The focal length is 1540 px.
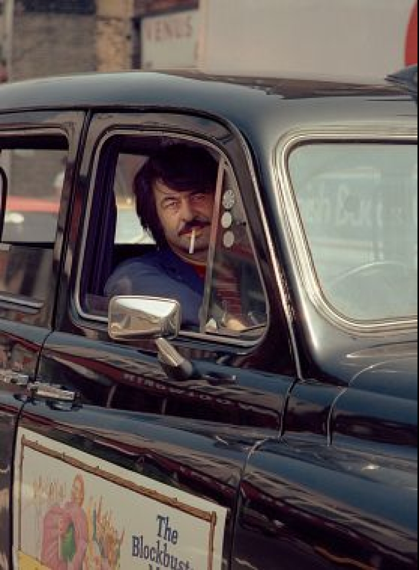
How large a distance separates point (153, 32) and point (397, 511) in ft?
81.5

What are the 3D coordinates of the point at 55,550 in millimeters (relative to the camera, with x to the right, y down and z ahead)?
(-364, 628, 3637)

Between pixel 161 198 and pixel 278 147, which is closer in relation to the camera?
pixel 278 147

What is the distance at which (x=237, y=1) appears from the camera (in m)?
14.1

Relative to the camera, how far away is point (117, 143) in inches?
151

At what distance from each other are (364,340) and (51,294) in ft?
3.40

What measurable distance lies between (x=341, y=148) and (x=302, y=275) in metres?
0.37

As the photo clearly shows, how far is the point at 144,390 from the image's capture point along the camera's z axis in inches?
137

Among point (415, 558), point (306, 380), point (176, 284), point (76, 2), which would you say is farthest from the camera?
point (76, 2)

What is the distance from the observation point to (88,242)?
12.7 feet

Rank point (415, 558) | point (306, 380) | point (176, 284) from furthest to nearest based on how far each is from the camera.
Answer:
point (176, 284) → point (306, 380) → point (415, 558)

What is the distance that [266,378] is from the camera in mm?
3176

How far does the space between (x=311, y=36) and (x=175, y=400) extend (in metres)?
9.96

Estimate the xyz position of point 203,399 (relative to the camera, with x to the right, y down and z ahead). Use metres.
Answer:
(-0.01, 0.24, 3.30)

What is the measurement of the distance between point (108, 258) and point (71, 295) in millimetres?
176

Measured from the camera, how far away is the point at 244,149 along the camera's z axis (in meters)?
3.38

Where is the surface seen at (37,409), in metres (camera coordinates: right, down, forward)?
(-0.42, 0.30, 3.75)

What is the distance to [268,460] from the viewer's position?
2998 millimetres

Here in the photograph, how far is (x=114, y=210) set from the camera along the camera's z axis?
397cm

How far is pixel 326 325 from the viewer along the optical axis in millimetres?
3154

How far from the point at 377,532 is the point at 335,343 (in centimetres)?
54

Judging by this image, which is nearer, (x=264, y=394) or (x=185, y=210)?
(x=264, y=394)

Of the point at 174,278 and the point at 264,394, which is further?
the point at 174,278
